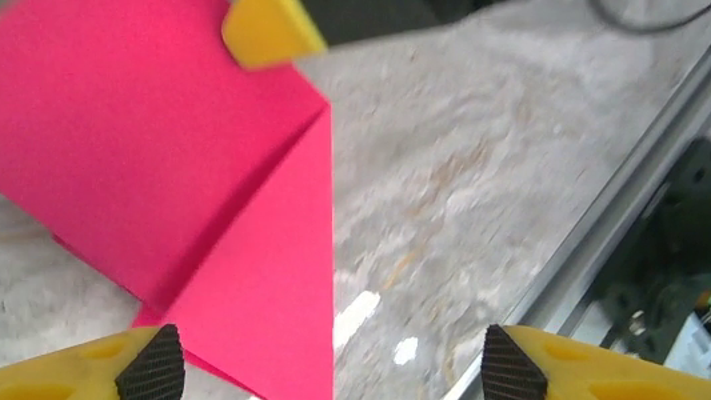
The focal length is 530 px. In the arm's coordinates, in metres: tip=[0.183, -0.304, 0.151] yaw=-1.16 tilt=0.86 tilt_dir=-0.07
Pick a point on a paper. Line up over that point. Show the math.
Paper: at (175, 164)
Where the gripper would land: (204, 337)
Gap right in the picture: about -0.015 m
Gap up in the picture: about 0.056 m
Picture right, in the arm's axes = (cos(yaw), sin(yaw)) = (cos(-1.16), sin(-1.16)) = (0.399, -0.917)
Picture up, in the arm's axes = (-sin(yaw), cos(yaw)) = (0.917, 0.399)
Move = gap right * picture right + gap up * picture up = -0.015 * (0.399, -0.917) + 0.056 * (0.917, 0.399) = (0.045, 0.036) m
Goal = tip + move = (0.183, -0.304) + (0.045, 0.036) = (0.228, -0.268) m
Length of the move = sqrt(0.045^2 + 0.036^2) = 0.058 m
Lined up before the move (within 0.02 m)? 0.058 >= 0.02, so no
